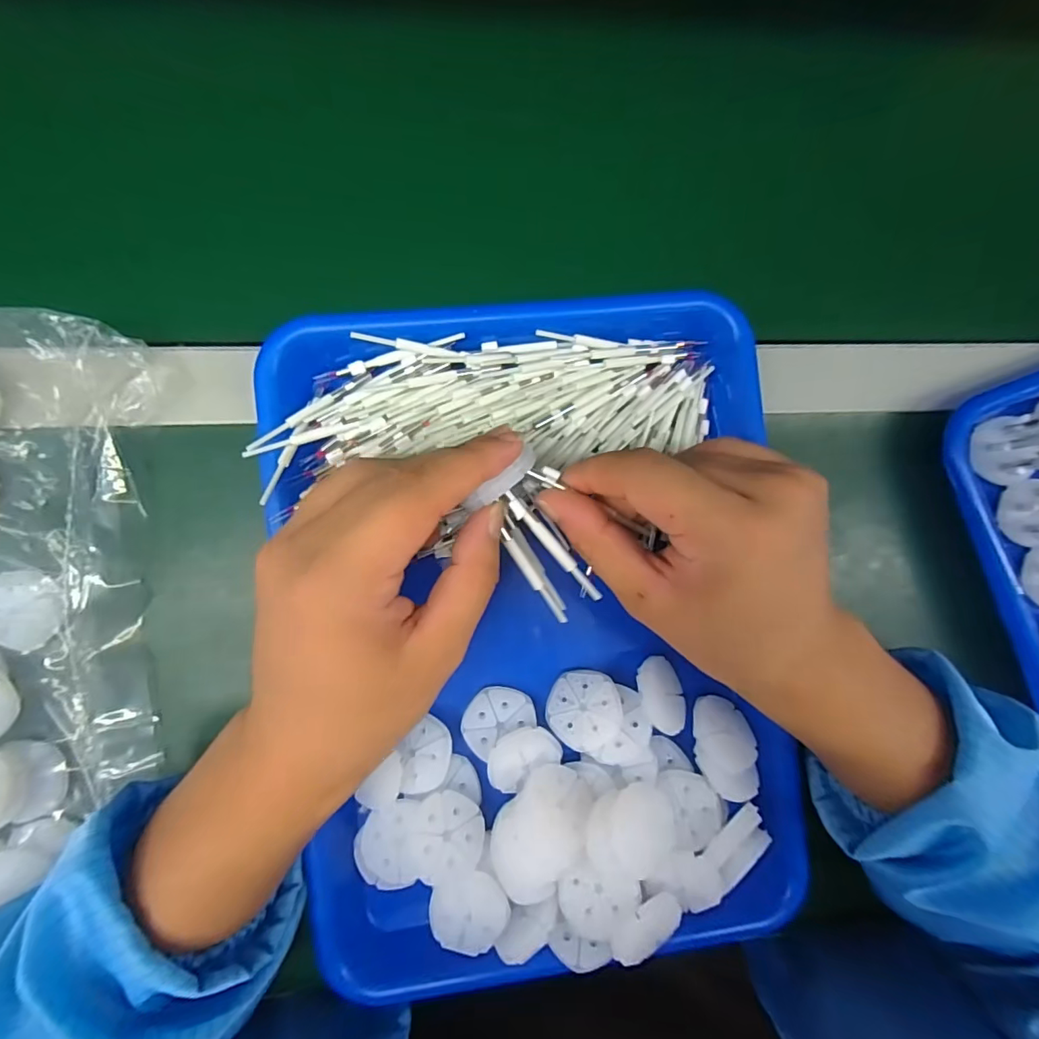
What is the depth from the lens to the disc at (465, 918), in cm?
25.0
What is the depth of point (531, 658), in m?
0.24
